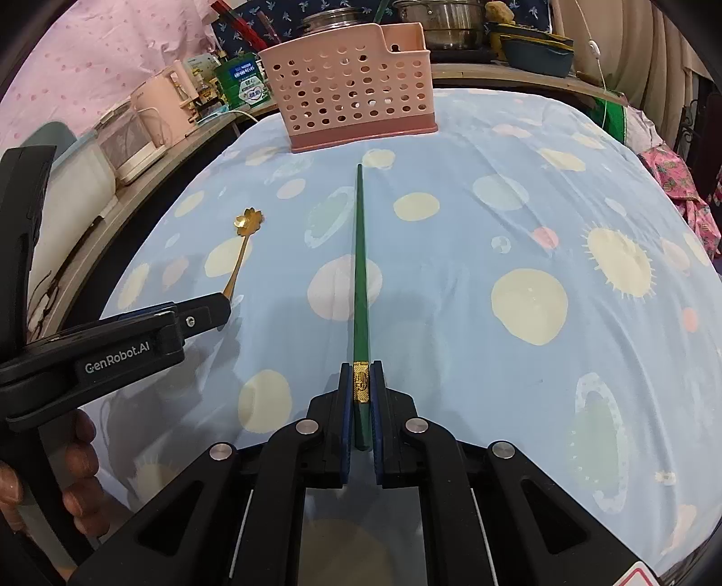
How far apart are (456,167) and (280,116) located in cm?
44.4

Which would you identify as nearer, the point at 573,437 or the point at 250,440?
the point at 573,437

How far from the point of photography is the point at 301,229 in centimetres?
20.8

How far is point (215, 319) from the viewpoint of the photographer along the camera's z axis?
0.141 metres

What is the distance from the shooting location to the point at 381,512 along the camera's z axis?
0.299 ft

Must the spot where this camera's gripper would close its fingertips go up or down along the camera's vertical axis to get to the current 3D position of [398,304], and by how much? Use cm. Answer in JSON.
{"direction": "up", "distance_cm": 3.5}

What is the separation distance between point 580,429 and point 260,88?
94.0 cm

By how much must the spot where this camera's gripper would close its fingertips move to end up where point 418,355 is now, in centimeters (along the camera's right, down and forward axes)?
(2.5, -1.2, 0.1)

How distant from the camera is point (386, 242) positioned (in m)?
0.178

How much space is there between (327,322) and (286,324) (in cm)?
2.6

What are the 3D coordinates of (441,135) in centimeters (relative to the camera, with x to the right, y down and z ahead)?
(8.6, -18.2, 25.7)

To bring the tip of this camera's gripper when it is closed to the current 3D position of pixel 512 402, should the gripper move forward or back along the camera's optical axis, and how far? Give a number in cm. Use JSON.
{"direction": "back", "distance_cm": 2.3}

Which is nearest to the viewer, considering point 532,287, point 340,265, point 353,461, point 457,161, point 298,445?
point 298,445

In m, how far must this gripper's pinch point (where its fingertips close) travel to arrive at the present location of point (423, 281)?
0.064

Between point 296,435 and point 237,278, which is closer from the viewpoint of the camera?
point 296,435

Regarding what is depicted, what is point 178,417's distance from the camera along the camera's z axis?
135 millimetres

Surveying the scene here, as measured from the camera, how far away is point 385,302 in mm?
152

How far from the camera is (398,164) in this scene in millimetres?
235

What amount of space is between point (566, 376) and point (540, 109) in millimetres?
455

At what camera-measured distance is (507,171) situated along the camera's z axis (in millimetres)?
201

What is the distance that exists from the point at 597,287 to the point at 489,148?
181mm

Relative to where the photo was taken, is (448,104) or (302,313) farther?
(448,104)

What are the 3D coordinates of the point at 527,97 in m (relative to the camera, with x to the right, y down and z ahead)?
(0.314, -0.393, 0.354)

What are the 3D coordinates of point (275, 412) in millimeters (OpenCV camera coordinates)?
(-43, 55, 128)

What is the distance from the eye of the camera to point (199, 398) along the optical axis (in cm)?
14.0

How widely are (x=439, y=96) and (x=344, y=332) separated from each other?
18.21 inches

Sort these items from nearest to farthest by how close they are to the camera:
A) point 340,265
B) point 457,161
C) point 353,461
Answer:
point 353,461 → point 340,265 → point 457,161
